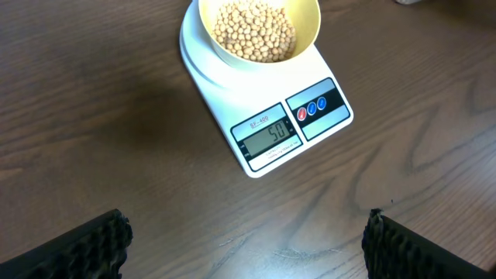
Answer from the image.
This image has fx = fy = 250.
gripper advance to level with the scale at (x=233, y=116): 19cm.
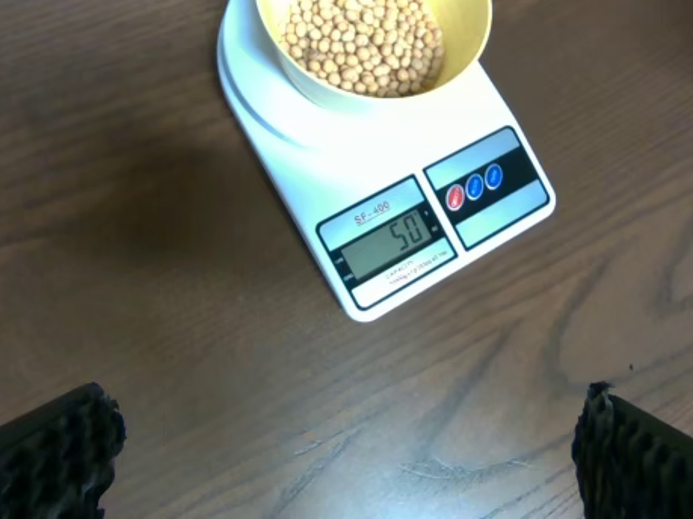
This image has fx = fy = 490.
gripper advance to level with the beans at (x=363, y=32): 22cm.
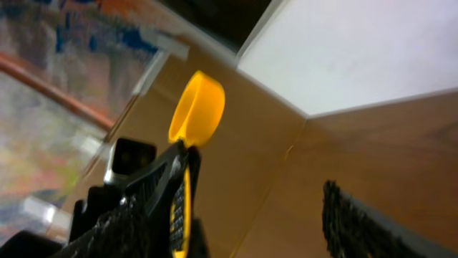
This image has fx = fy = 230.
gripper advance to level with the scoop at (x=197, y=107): 9cm.
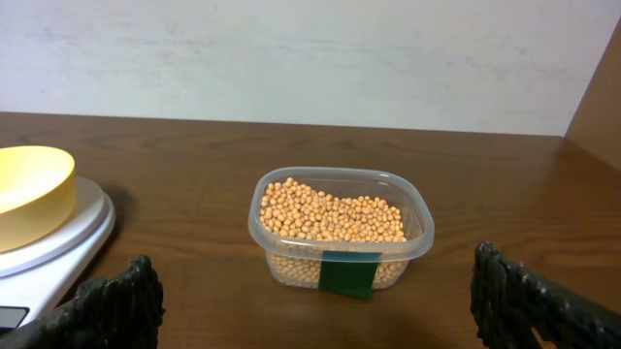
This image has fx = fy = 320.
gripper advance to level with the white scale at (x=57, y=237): 16cm.
